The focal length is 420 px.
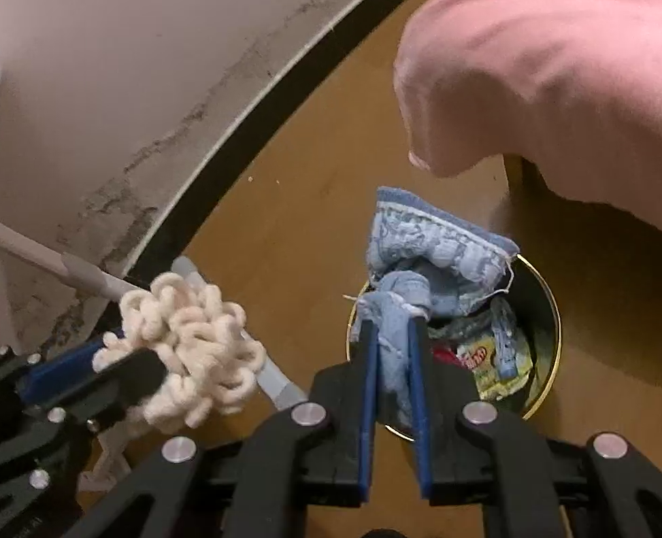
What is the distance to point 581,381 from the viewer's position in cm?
56.2

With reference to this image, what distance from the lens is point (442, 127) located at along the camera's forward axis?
0.438 m

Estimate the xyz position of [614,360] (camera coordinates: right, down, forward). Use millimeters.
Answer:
(443, 159, 546)

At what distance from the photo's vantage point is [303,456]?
0.075 m

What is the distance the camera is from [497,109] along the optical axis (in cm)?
35.9

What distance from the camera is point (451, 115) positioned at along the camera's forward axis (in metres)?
0.410

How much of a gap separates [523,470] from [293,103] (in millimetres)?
1052

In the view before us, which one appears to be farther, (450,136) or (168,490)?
(450,136)

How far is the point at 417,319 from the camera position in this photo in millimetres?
125

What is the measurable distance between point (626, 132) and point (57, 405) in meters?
0.396

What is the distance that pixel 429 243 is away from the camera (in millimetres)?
150

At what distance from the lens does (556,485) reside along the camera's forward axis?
0.210 ft

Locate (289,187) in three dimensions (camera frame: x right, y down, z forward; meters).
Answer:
(-0.096, -0.183, 0.936)

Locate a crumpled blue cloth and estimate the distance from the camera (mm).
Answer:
(438,256), 149 mm

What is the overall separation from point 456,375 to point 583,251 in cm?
66.0

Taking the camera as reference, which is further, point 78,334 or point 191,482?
point 78,334

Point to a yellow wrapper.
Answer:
[486, 360]

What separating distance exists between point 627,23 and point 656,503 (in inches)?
14.65

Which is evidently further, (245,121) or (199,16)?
(245,121)
